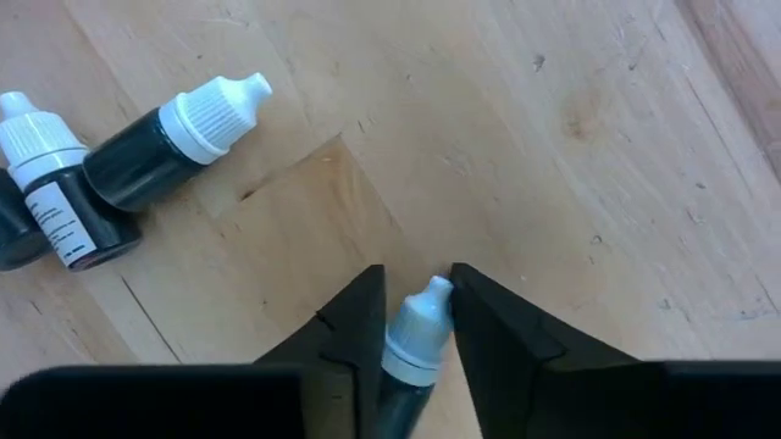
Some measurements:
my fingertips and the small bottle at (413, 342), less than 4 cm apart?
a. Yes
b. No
a
